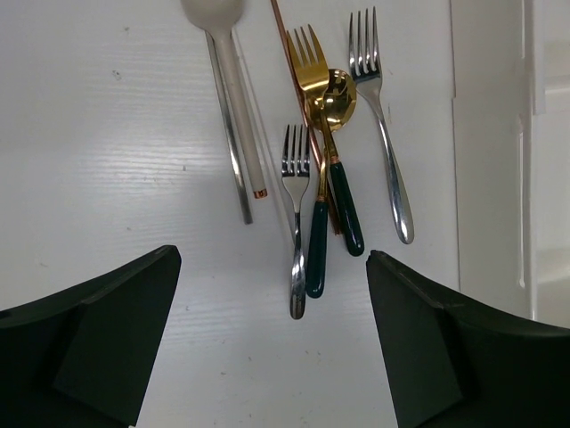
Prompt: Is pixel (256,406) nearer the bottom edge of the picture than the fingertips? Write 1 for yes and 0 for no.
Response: 1

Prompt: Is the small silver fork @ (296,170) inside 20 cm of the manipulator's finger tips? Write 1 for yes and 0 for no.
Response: 1

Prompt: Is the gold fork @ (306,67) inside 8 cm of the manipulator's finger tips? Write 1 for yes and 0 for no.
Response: 0

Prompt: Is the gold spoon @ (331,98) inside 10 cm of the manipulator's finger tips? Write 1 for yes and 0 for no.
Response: 0

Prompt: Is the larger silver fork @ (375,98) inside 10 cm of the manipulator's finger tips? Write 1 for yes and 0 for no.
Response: 0

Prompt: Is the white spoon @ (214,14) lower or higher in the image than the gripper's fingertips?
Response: higher

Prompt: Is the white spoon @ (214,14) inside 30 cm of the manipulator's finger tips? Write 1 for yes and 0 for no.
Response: 1

